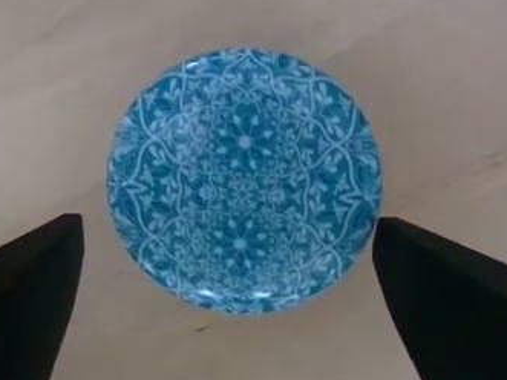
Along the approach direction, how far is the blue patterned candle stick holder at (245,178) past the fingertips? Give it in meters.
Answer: 0.006 meters
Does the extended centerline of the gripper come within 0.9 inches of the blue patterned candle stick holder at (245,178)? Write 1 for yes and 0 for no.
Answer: 1
